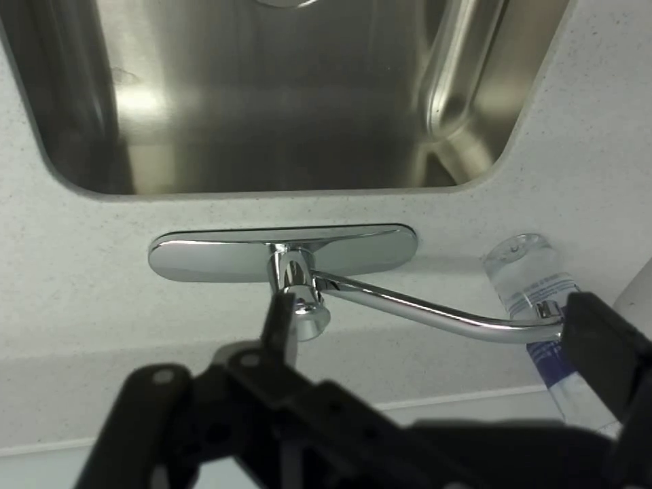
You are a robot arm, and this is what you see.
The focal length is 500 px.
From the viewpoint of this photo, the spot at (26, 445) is 46.6 centimetres away.
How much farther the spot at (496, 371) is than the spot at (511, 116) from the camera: 12.4 centimetres.
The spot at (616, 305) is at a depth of 66.4 centimetres.
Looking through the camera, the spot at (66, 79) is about 45.1 centimetres away.
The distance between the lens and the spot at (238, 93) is 52.7 centimetres.
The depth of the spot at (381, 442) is 8.3 centimetres.
